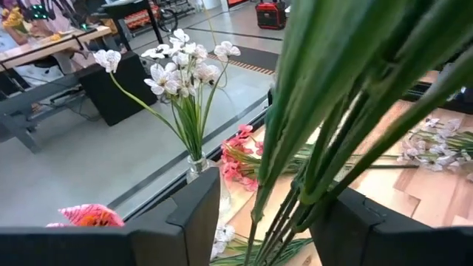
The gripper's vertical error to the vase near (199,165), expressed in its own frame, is 12.0 centimeters down.
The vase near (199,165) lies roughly 28.2 centimeters from the fingertips.
